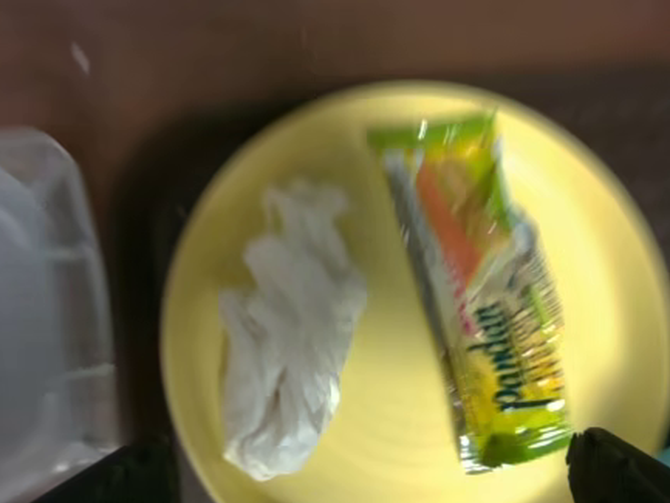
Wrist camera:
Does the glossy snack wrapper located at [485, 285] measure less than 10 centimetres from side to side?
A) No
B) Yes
B)

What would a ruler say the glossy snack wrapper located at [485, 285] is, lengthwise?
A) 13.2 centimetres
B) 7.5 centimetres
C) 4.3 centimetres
A)

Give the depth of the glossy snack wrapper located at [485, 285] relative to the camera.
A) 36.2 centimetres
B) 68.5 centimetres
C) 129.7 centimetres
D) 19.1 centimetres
D)

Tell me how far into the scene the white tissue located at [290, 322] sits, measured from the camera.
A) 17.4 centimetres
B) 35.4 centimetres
A)

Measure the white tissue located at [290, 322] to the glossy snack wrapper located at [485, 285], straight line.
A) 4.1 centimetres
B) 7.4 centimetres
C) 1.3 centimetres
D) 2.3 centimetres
B)

